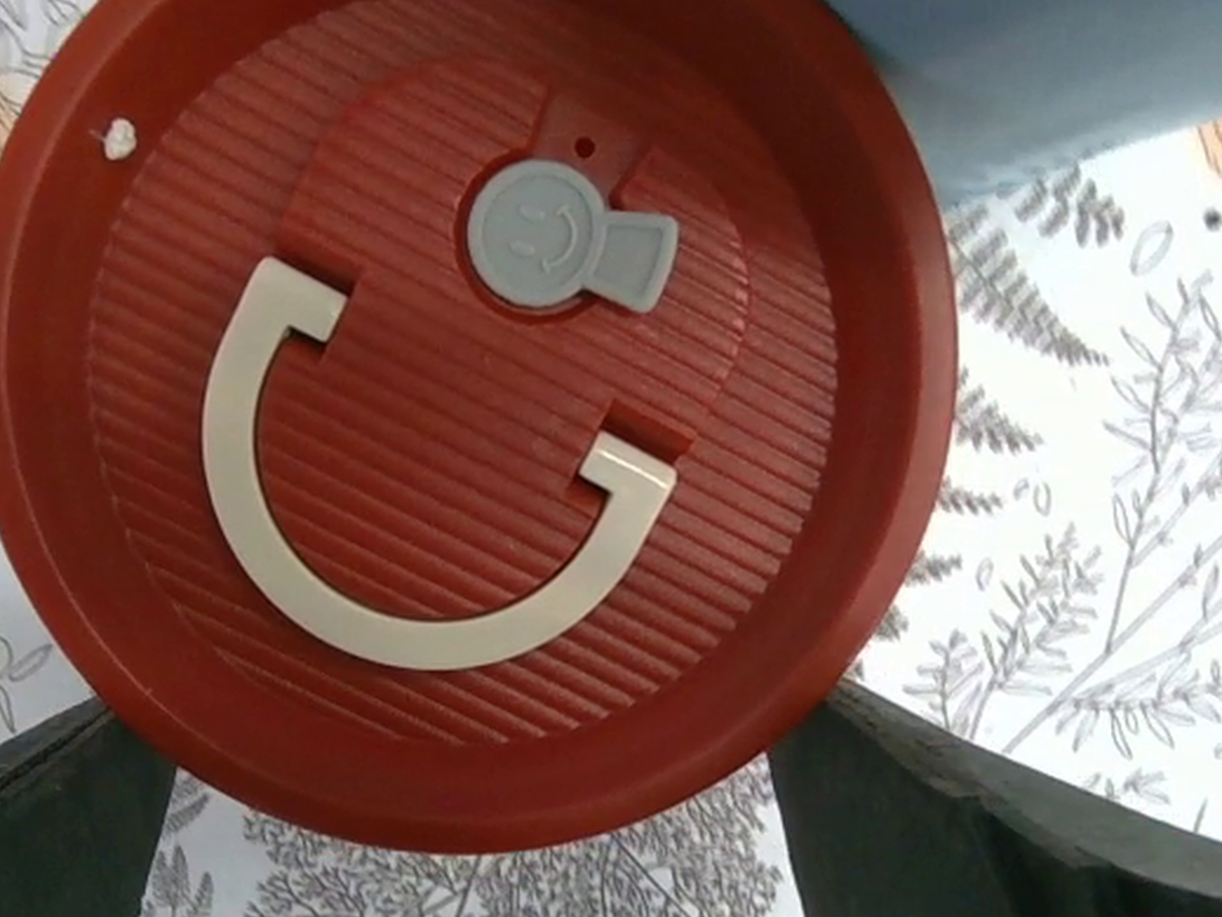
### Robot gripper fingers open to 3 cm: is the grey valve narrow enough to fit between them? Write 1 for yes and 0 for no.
1

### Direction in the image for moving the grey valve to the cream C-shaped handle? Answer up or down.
down

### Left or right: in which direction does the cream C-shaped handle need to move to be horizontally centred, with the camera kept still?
right

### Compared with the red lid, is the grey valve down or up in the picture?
up

